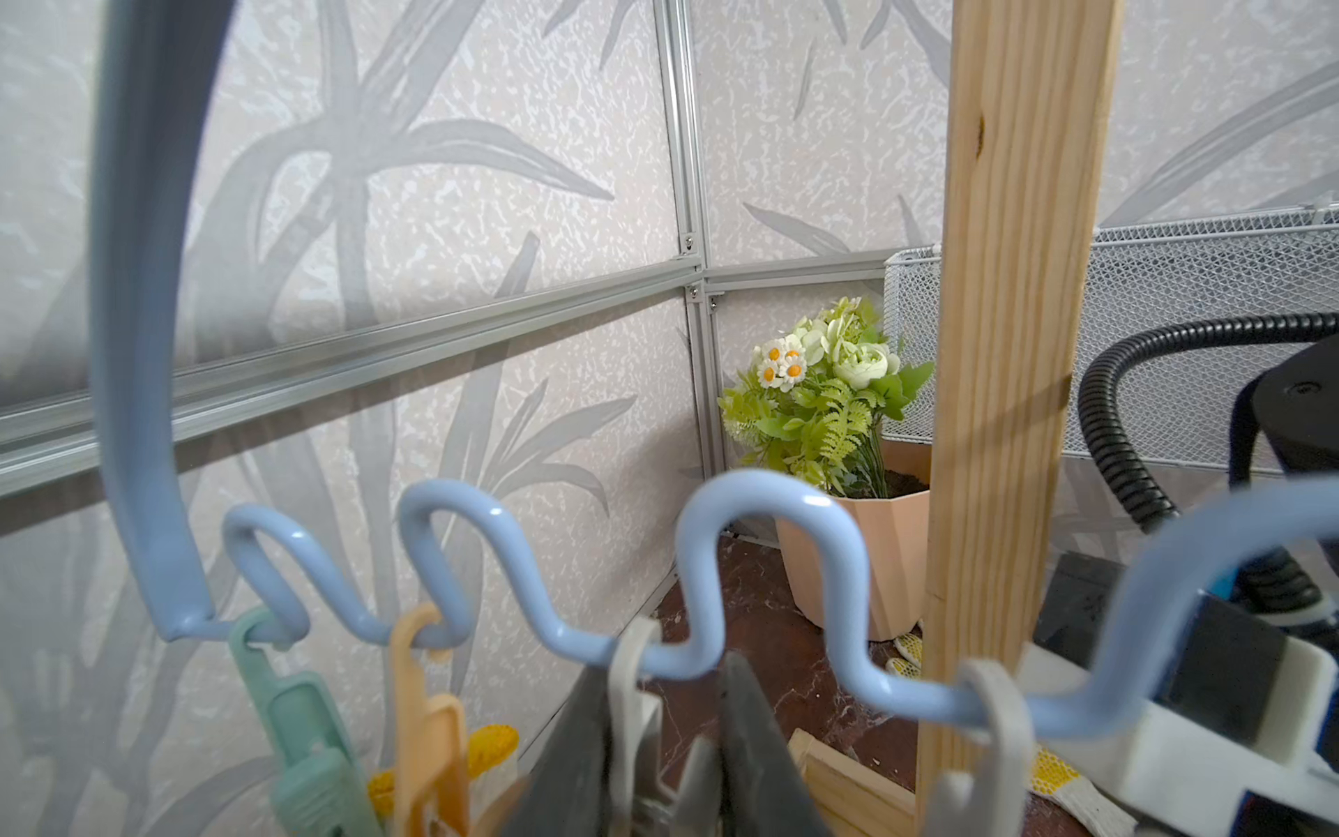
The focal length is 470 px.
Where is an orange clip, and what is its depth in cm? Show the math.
Position in the image: (439, 716)
Endpoints: (396, 720), (464, 719)
Size in pixels = sqrt((464 - 396)**2 + (720 - 719)**2) = 68 px
Physical size ~ 1.2 cm
Distance = focal length * physical size / size in pixels = 470 * 1.2 / 68 = 8.3 cm
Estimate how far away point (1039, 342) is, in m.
0.18
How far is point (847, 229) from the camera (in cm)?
57.4
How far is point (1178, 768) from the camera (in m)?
0.10
